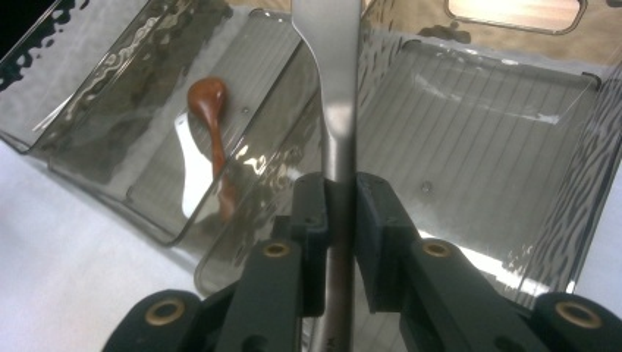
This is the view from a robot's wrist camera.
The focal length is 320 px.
Operator: how far the metal utensil at pixel (332, 88) from pixel (443, 135)
Robot: Best guess: 7.0 inches.
Operator: What's the depth of pixel (490, 269) in this frame?
Robot: I'd estimate 7.9 inches.
Operator: So how far away from us is pixel (389, 41) in this picture?
Robot: That's 10.4 inches.
